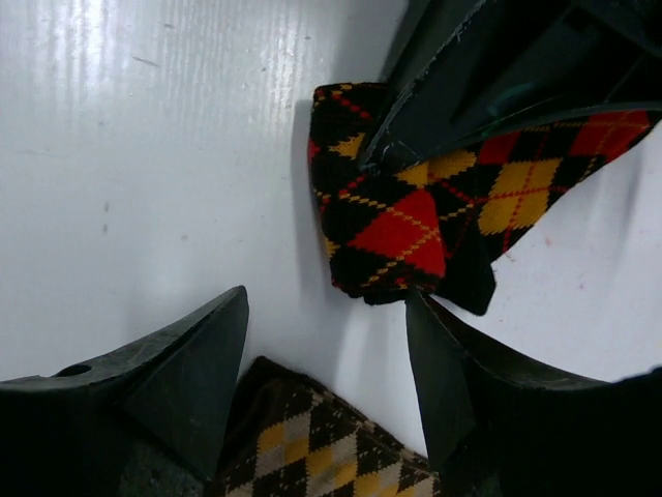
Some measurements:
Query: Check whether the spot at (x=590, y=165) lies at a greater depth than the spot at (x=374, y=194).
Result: yes
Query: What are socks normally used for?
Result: Covering and warming feet
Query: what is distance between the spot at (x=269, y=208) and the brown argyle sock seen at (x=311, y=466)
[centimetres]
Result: 11.7cm
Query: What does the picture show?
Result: Black gripper parts are over a white surface with patterned, sock-like knitted items, one of them pressed by a dark gripper finger.
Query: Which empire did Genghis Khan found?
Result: The Mongol Empire
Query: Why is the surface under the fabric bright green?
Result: The surface is actually white, not bright green.
